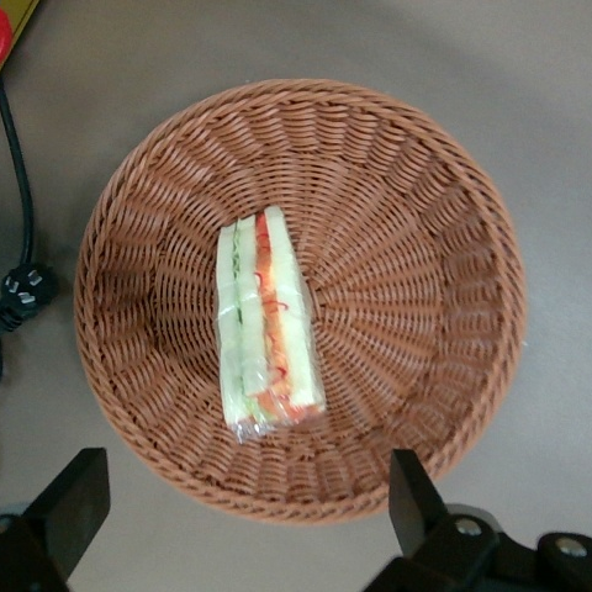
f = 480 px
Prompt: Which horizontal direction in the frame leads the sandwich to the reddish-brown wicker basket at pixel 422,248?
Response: right

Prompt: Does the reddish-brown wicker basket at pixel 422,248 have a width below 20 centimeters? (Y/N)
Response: N

